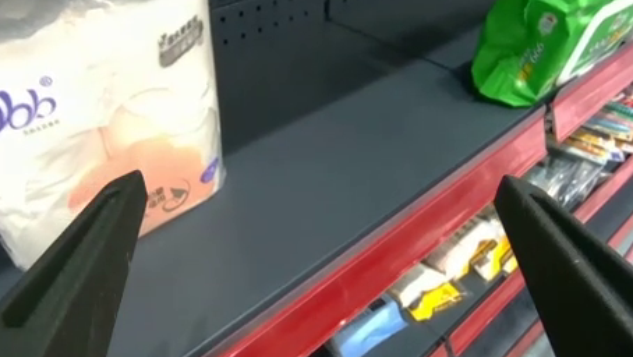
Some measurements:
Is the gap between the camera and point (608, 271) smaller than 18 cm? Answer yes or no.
Yes

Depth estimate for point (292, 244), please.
31.4 cm

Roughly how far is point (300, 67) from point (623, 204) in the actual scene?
114.2 cm

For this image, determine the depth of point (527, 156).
44.4 cm

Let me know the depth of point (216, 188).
34.9 cm

